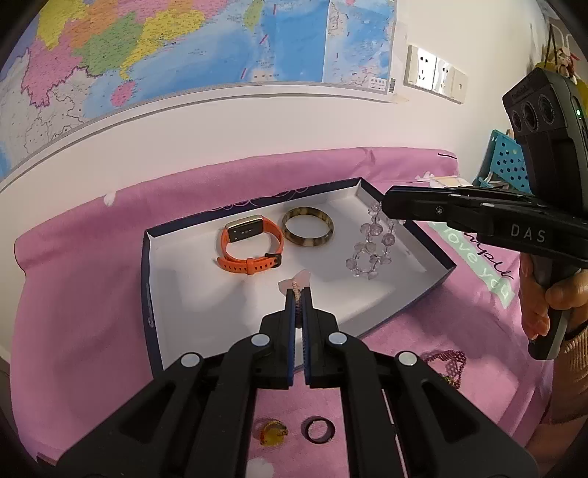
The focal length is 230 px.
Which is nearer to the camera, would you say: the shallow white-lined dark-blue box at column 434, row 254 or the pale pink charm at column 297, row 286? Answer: the pale pink charm
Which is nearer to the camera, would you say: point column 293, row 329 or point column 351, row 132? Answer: point column 293, row 329
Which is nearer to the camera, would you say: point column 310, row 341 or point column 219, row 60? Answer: point column 310, row 341
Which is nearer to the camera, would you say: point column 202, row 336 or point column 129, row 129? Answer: point column 202, row 336
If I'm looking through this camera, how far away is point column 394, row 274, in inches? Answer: 9.0 in
